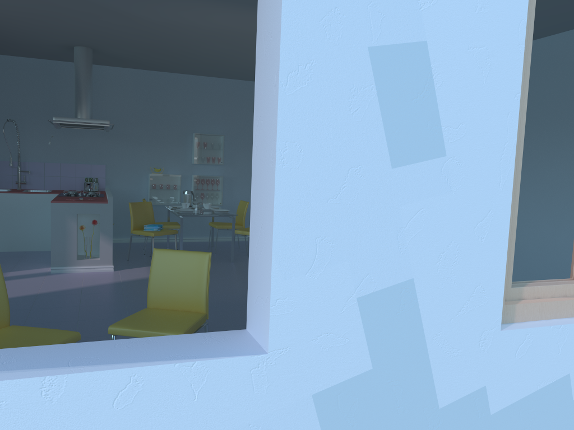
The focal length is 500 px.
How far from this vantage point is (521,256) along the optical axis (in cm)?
460

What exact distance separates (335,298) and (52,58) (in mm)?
6585

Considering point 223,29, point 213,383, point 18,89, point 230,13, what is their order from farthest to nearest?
point 18,89 > point 223,29 > point 230,13 > point 213,383

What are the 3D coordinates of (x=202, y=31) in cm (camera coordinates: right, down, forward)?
(-84, -182, 494)

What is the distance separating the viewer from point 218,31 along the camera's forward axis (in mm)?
4890

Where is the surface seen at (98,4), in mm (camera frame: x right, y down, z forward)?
(-1596, -1787, 4219)

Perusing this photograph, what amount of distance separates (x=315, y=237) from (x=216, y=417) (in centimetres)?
51

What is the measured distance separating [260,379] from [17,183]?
21.0ft

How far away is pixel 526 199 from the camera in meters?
4.57

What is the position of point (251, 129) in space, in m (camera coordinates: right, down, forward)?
(-0.55, -1.35, 7.77)

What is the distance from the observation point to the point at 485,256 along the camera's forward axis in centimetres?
148

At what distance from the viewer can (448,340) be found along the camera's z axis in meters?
1.47

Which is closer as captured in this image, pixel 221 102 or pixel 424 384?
pixel 424 384

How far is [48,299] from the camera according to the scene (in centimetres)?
418

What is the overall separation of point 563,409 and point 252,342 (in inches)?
44.0

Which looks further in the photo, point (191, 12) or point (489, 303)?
point (191, 12)

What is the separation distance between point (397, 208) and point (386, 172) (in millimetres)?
105

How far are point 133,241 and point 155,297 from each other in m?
4.76

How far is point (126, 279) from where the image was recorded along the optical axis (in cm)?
500

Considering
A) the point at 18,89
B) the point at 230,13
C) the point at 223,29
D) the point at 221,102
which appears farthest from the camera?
the point at 221,102

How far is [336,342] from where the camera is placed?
1334 millimetres

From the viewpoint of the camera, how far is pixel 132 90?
709cm

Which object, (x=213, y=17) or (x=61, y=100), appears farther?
(x=61, y=100)
